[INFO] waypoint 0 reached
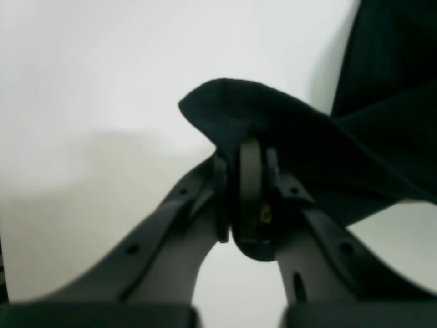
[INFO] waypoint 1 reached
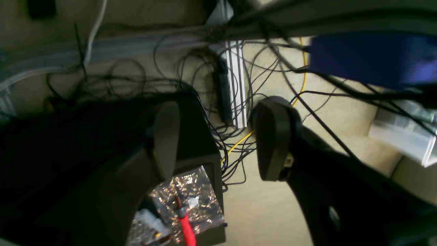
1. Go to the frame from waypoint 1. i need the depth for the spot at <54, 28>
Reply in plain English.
Close to 0.436 meters.
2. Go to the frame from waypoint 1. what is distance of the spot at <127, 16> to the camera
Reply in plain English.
About 0.471 meters from the camera.
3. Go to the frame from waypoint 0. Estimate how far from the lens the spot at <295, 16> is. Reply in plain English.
About 0.171 meters from the camera.
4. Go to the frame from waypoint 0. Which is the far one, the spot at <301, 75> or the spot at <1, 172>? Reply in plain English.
Looks like the spot at <1, 172>.
